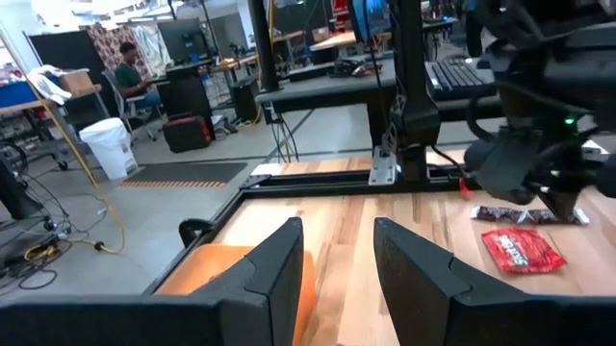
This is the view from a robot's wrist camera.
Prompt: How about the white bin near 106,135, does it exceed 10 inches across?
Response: yes

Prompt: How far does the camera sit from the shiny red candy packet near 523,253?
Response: about 16.0 inches

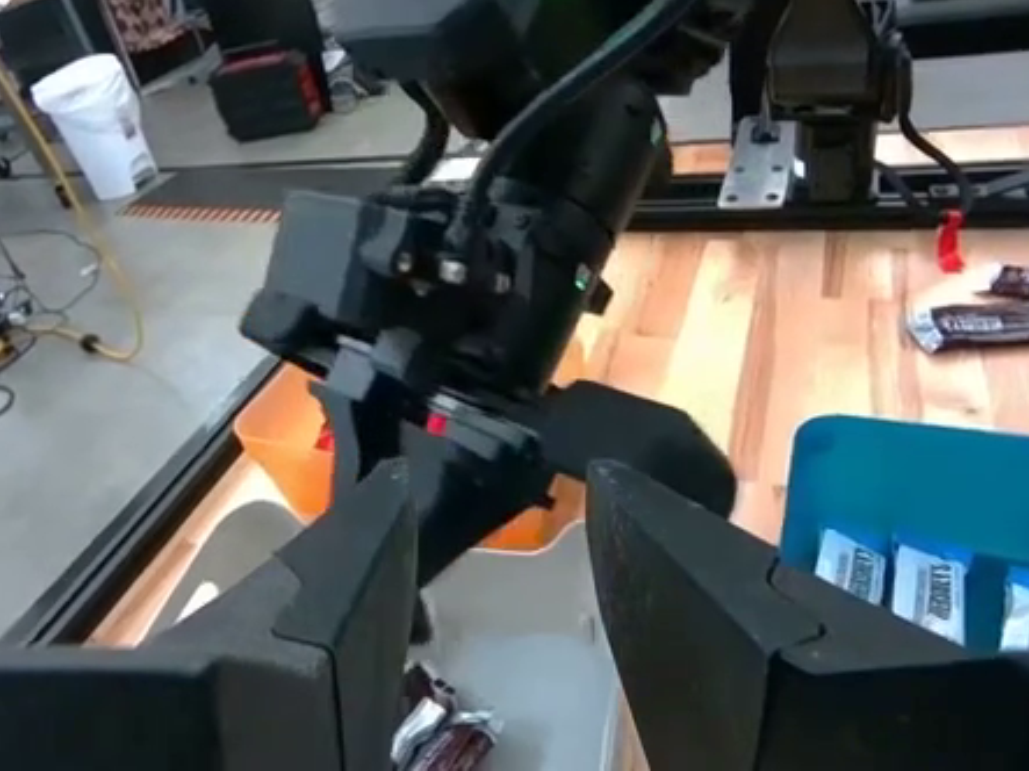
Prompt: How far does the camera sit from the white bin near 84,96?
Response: about 142.2 inches

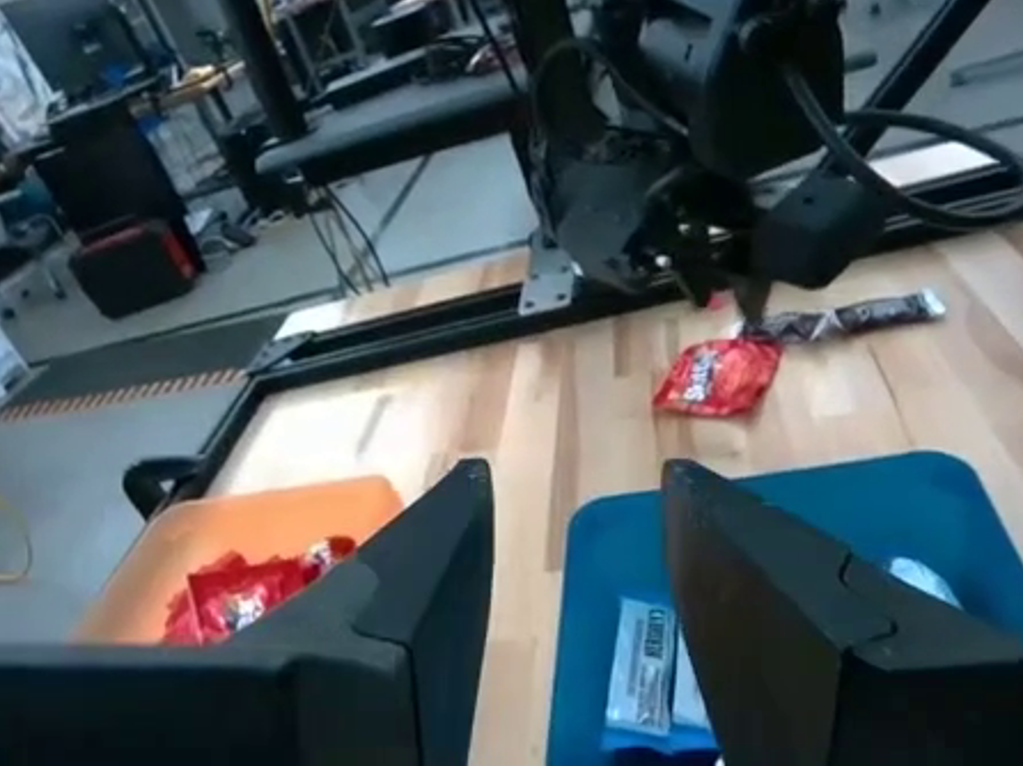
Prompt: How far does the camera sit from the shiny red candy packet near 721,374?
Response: about 21.0 inches

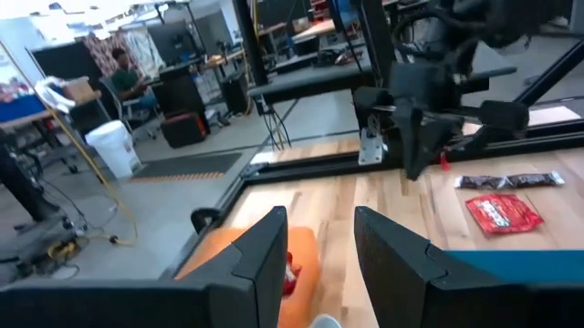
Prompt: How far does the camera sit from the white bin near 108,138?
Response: about 138.4 inches

